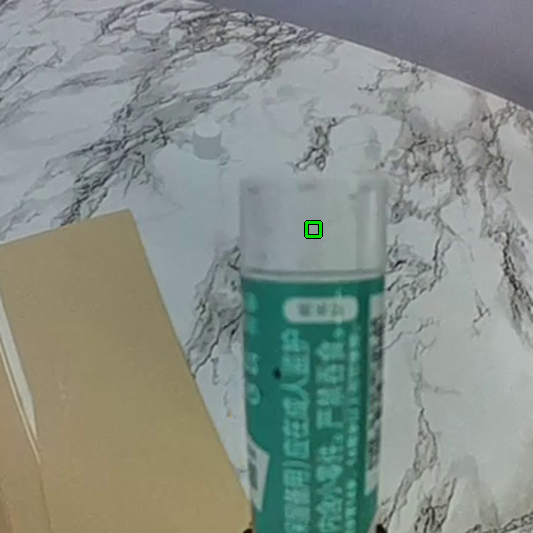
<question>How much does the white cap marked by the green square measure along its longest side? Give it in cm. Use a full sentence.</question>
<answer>The real-world length of the white cap marked by the green square comes to approximately 1.7 cm.</answer>
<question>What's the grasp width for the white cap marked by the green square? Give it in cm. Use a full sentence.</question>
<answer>To grasp the white cap marked by the green square, the gripper must open about 1.1 cm.</answer>
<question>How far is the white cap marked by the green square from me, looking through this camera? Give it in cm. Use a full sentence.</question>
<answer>The white cap marked by the green square appears at a camera distance of 5.7 cm.</answer>
